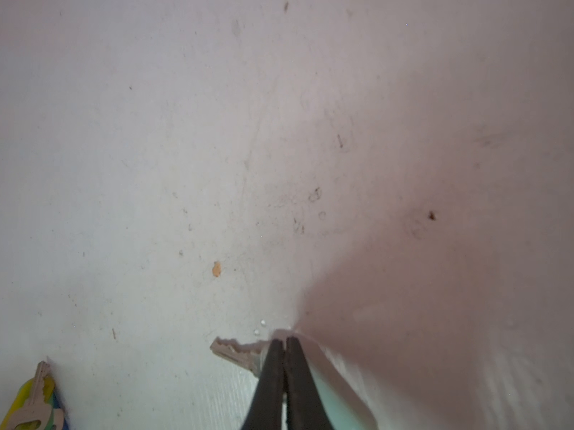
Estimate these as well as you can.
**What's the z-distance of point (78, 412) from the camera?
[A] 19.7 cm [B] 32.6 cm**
A

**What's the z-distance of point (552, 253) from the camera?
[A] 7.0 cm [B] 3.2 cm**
A

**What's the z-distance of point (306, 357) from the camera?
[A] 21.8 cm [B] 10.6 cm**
B

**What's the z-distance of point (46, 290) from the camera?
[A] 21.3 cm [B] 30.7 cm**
A

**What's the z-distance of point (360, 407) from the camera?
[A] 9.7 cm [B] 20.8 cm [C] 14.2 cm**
A

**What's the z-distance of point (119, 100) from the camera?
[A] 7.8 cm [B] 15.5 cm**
B

